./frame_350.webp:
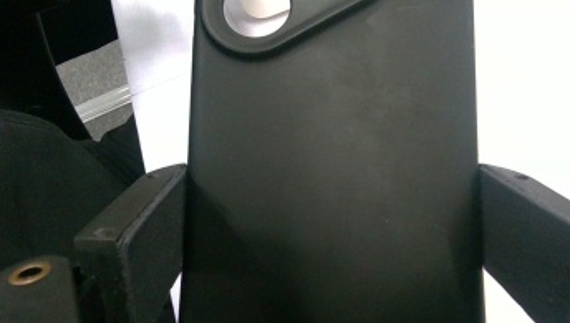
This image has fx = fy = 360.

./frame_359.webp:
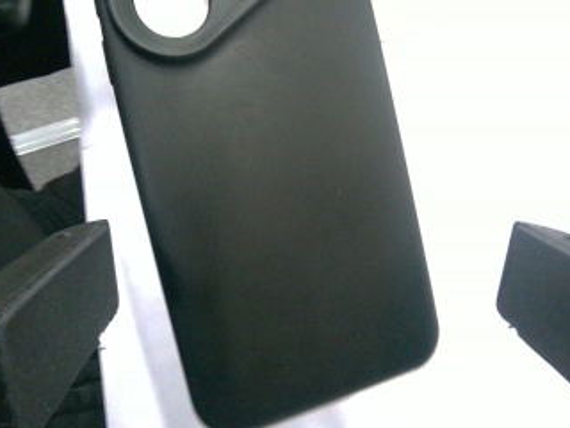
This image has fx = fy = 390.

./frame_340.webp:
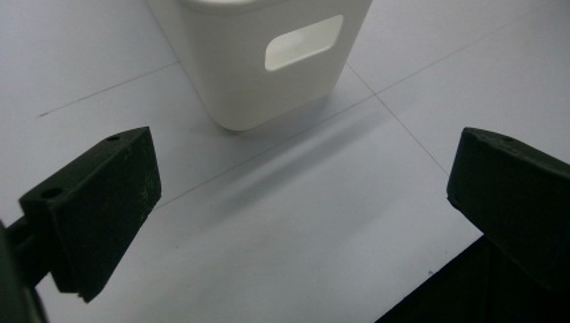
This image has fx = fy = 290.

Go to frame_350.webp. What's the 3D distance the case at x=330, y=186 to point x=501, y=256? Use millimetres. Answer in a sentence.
The estimated distance from point x=501, y=256 to the case at x=330, y=186 is 41 millimeters.

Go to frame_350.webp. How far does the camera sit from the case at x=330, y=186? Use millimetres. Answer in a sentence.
The photo places the case at x=330, y=186 at a depth of 81 millimeters.

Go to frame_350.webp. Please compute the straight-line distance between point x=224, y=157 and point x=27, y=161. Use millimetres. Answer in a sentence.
In the real scene, point x=224, y=157 and point x=27, y=161 are separated by 227 millimeters, point to point.

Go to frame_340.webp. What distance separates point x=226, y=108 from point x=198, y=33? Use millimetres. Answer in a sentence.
Between point x=226, y=108 and point x=198, y=33, the distance is 50 millimeters.

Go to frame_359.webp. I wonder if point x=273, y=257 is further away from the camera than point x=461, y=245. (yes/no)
No

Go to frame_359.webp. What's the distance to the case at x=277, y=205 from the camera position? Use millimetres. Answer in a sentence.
From the lens, the case at x=277, y=205 is about 101 millimeters away.

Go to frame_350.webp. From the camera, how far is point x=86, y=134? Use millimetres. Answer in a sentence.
The distance between the lens and point x=86, y=134 is 493 millimeters.

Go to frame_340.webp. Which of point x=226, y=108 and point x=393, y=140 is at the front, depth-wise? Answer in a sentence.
Comparing point x=226, y=108 and point x=393, y=140, the smaller distance from the camera belongs to point x=226, y=108.

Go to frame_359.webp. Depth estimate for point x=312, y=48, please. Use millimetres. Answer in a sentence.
The range from the camera to point x=312, y=48 is 104 millimeters.

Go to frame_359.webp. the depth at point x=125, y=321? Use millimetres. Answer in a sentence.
From the lens, point x=125, y=321 is about 203 millimeters away.

